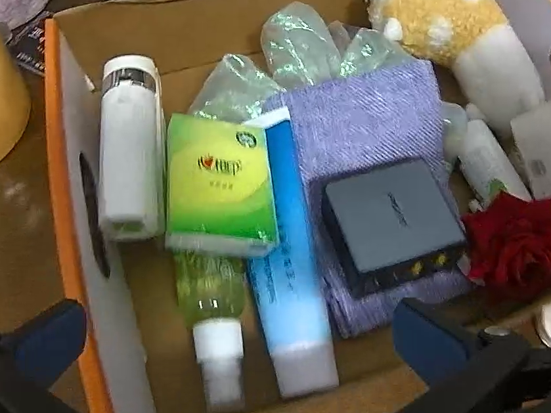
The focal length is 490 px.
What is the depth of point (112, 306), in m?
0.211
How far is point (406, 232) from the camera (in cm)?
22.0
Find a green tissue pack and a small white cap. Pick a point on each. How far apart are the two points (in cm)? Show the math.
Green tissue pack: at (221, 201), depth ≈ 21.8 cm
Small white cap: at (305, 370), depth ≈ 20.7 cm
Gap in the image plane ≈ 8.4 cm
Depth gap = 21.8 − 20.7 = 1.1 cm
Distance = √(gap in the image plane² + depth gap²) = √(8.4² + 1.1²) = 8.5 cm
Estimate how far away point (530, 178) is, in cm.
23.6
